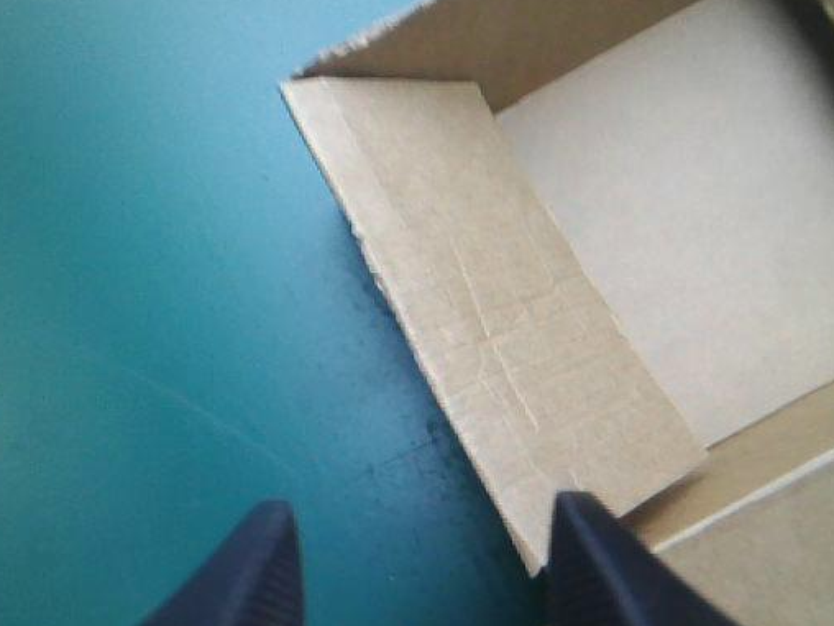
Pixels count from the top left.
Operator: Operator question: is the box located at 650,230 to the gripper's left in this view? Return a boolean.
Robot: False
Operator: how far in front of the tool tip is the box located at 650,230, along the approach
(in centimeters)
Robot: 22.8
